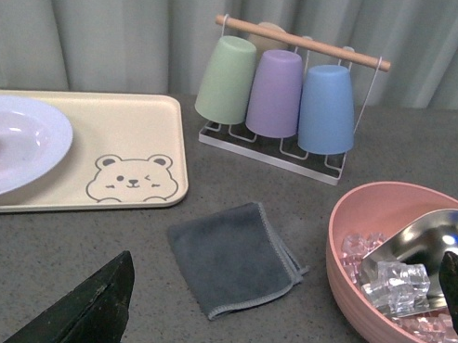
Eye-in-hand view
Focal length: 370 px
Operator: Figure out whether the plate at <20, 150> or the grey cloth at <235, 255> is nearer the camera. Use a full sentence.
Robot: Between the grey cloth at <235, 255> and the plate at <20, 150>, the one closer to the camera is the grey cloth.
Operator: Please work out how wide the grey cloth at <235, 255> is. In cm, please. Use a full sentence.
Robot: In reality, the grey cloth at <235, 255> is 12.3 cm wide.
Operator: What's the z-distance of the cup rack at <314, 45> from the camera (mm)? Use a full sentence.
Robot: The estimated depth of the cup rack at <314, 45> from the camera is 519 mm.
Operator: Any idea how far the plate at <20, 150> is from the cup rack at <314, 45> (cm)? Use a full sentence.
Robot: The actual distance between the plate at <20, 150> and the cup rack at <314, 45> is close to 43.6 cm.
